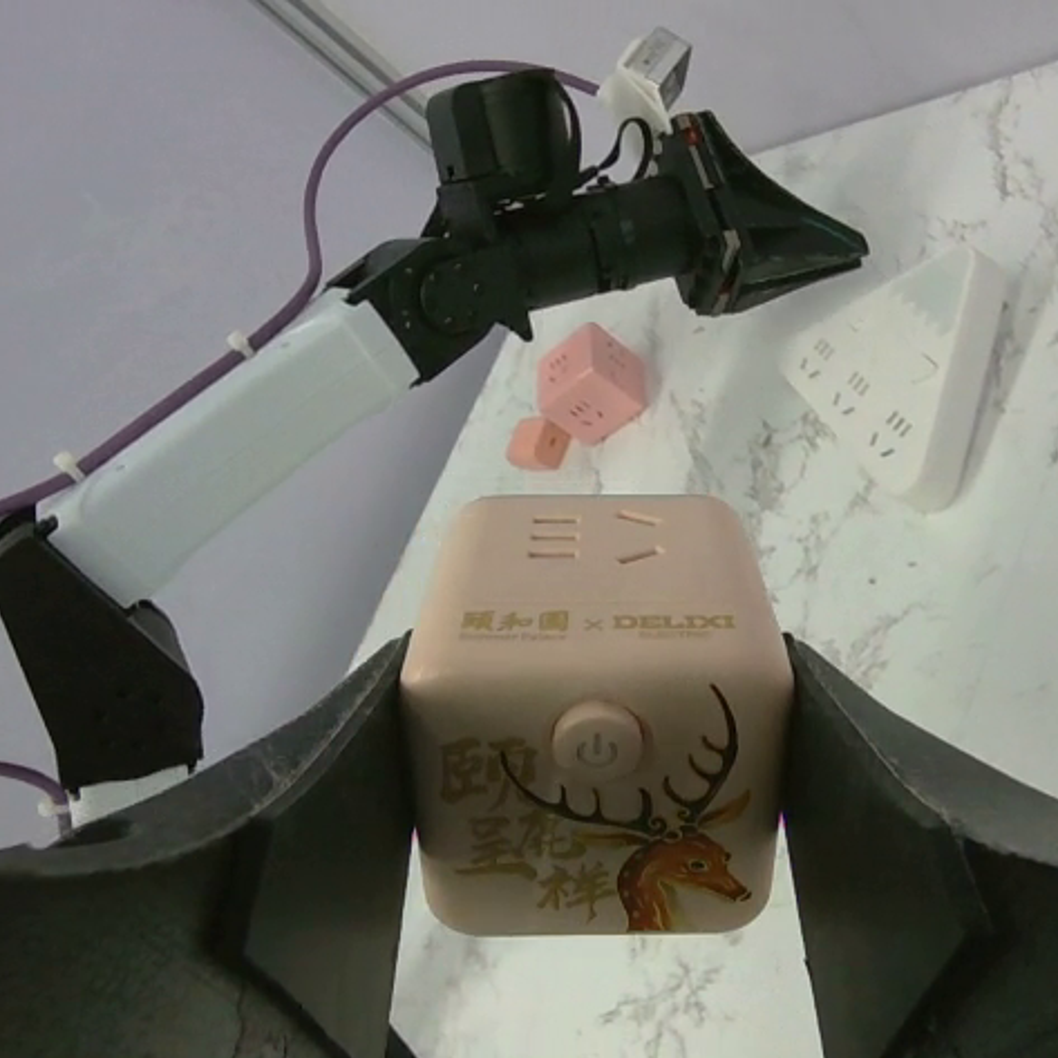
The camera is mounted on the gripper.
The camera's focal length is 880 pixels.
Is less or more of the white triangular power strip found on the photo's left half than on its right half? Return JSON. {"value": "less"}
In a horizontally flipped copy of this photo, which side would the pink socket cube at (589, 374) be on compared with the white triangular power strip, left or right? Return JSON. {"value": "right"}
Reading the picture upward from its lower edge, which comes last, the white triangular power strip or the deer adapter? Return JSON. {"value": "the white triangular power strip"}
